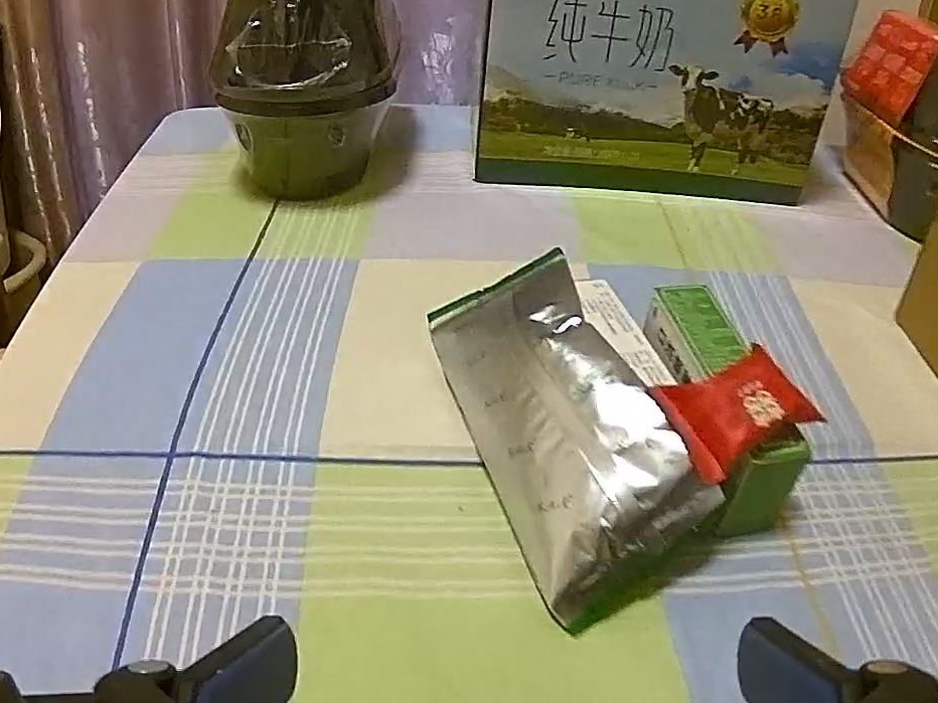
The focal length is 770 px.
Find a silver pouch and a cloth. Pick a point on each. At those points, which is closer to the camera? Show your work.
Silver pouch: at (571, 451), depth ≈ 30.2 cm
Cloth: at (435, 692), depth ≈ 26.7 cm
Comparison: 26.7 < 30.2
Answer: cloth
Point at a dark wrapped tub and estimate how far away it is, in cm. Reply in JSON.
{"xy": [304, 78], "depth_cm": 41.7}
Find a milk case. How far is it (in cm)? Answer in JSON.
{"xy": [656, 58], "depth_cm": 48.2}
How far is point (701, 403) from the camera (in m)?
0.29
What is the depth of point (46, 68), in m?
1.05
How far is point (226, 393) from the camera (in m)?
0.36
